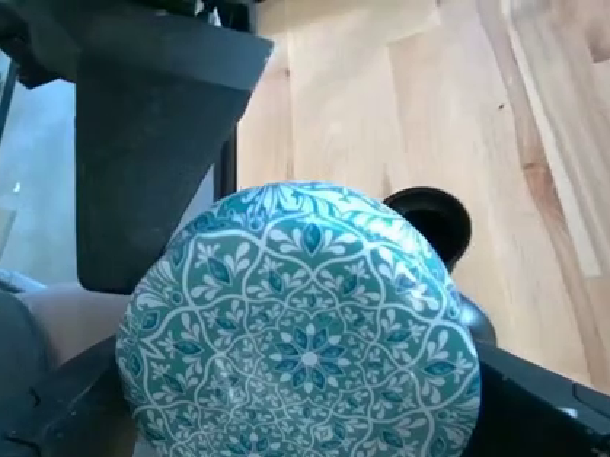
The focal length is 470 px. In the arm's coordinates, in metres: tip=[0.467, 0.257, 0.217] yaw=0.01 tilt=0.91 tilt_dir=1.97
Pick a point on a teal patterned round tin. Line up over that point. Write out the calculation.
Teal patterned round tin: at (299, 350)
Going straight down, the gripper lands at: (294, 340)
Gap right in the picture ≈ 0.011 m
Gap up in the picture ≈ -0.011 m
Picture right, in the arm's axes = (cos(yaw), sin(yaw)) = (cos(0.01), sin(0.01)) = (1.000, 0.010)
Picture up, in the arm's axes = (-sin(yaw), cos(yaw)) = (-0.010, 1.000)
Move = gap right · picture right + gap up · picture up = 0.011 · (1.000, 0.010) + (-0.011) · (-0.010, 1.000) = (0.011, -0.011) m
Goal = tip + move = (0.467, 0.257) + (0.011, -0.011) = (0.478, 0.246) m
Distance to move = √(0.011² + (-0.011)²) = 0.016 m
Lined up before moving (within 0.02 m)? 0.016 < 0.02, so yes
